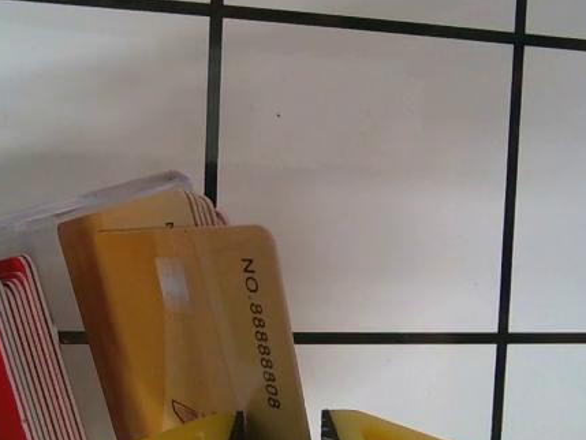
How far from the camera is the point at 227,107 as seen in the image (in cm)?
16.6

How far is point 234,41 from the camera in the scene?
166 millimetres

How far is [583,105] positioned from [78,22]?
0.166 metres

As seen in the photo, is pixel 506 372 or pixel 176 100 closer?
pixel 176 100

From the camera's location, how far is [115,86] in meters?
0.160

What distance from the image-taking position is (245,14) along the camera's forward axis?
167mm

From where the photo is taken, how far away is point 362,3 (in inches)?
6.82

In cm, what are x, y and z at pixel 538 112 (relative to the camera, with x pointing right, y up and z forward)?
(8.3, 3.6, 18.6)

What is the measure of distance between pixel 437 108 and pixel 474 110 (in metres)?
0.013

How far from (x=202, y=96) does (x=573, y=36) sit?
12.7 cm

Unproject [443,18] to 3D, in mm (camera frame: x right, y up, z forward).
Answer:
(48, 65, 179)

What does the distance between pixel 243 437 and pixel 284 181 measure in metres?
0.094

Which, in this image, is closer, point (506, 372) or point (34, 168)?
point (34, 168)

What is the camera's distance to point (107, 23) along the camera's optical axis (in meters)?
0.159

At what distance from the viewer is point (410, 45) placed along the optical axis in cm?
17.7

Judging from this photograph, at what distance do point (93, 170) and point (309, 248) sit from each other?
70 mm

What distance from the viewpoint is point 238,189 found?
0.548 ft

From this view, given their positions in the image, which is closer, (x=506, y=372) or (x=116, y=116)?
(x=116, y=116)

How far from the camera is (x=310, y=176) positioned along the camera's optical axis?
17.1cm

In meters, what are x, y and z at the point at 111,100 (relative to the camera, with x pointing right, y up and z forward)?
(-0.054, 0.036, 0.160)

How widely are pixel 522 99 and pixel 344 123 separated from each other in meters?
0.062
